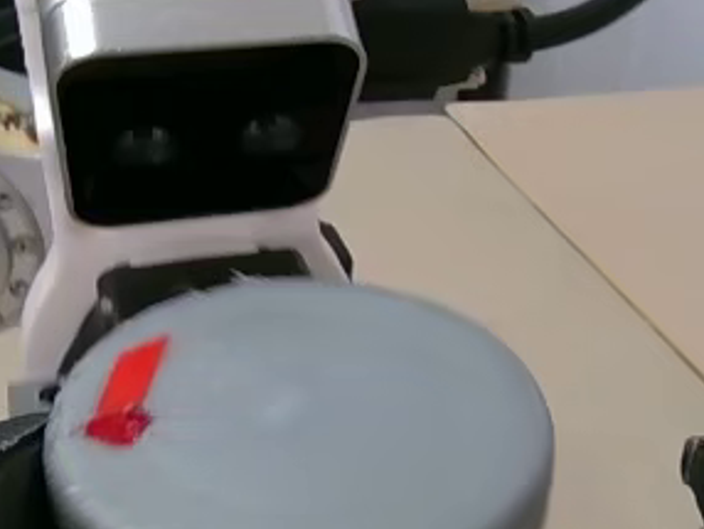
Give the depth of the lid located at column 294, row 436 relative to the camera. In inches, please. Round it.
Roughly 3 in.

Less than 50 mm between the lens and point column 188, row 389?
No.

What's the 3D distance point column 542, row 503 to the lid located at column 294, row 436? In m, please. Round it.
Close to 0.02 m.

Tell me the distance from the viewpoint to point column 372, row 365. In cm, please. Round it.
Roughly 10 cm.

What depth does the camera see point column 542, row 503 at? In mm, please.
It's 83 mm away.

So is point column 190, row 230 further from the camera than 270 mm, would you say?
No.

